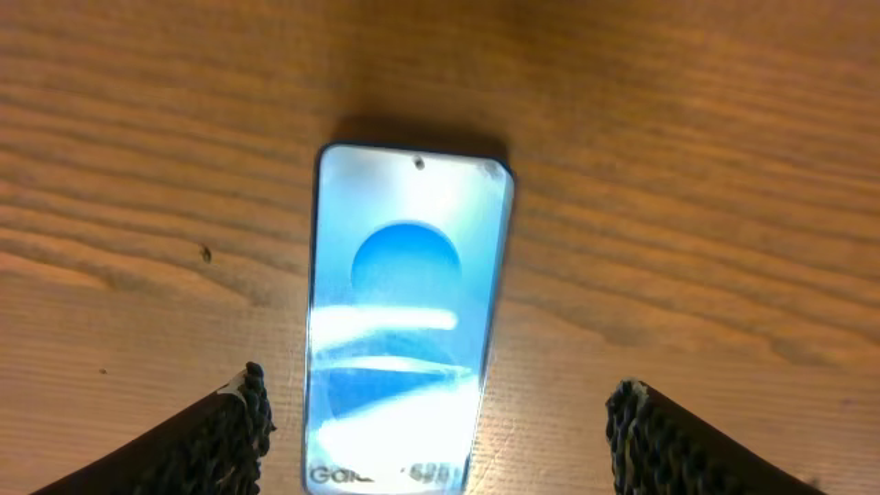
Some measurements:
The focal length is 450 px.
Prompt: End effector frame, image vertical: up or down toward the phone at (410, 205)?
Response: up

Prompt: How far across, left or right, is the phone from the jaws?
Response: left by 0.012 m

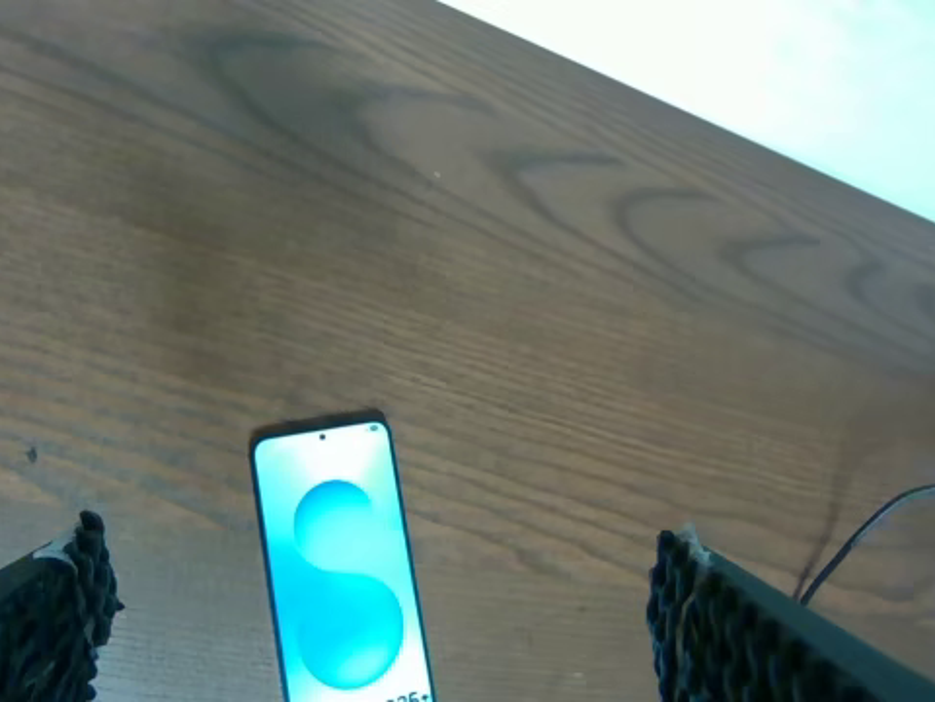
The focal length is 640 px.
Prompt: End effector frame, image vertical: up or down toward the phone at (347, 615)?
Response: down

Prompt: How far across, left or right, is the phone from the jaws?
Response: left by 0.020 m

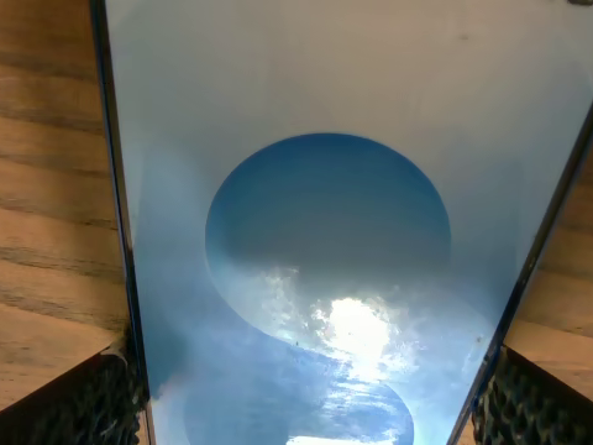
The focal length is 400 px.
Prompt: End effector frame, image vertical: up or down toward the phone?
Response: up

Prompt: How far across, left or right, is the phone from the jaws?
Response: right by 0.007 m

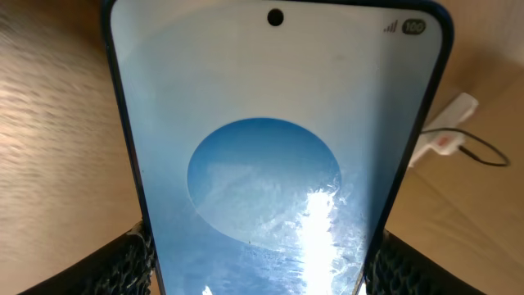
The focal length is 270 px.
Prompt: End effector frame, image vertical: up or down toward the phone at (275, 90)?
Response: up

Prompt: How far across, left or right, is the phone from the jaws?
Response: right by 0.004 m

